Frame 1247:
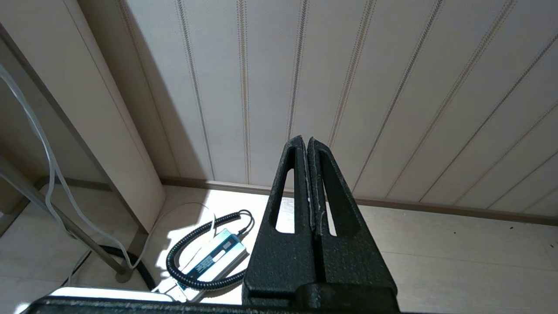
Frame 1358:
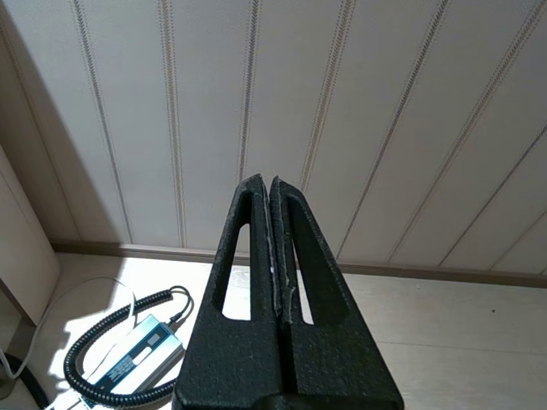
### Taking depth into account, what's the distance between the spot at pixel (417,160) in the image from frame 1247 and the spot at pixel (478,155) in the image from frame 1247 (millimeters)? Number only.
116

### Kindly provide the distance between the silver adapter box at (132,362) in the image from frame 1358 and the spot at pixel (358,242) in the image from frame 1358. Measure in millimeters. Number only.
408

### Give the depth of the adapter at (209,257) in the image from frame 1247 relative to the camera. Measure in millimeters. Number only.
631

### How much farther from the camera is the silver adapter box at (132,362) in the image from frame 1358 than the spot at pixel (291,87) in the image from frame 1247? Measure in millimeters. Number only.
102

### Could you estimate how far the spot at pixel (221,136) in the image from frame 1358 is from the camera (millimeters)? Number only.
554

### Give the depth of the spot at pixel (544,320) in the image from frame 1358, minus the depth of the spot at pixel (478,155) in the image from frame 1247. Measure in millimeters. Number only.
167

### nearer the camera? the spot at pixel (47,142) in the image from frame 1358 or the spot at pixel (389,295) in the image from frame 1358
spot at pixel (47,142) in the image from frame 1358

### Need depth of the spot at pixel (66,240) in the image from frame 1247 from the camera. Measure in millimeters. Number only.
709

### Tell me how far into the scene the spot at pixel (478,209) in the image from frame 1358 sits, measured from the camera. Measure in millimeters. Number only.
644

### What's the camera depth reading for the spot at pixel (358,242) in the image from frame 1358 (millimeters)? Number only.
722

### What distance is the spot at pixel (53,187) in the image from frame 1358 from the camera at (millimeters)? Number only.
658

